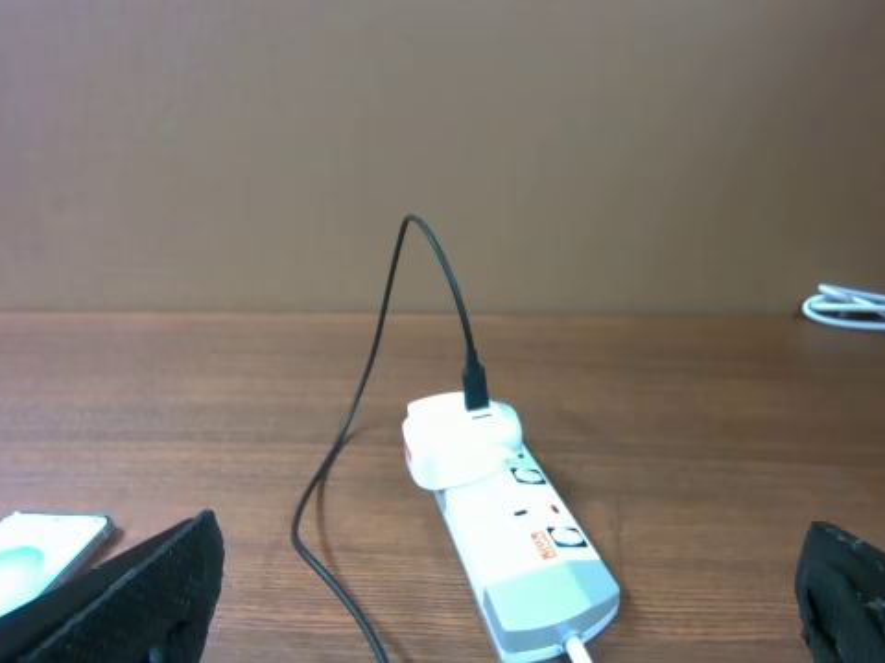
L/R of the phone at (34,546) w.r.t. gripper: left
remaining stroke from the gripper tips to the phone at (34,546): 17.6 centimetres
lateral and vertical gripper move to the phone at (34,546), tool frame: 26.6 centimetres left, then 17.5 centimetres down
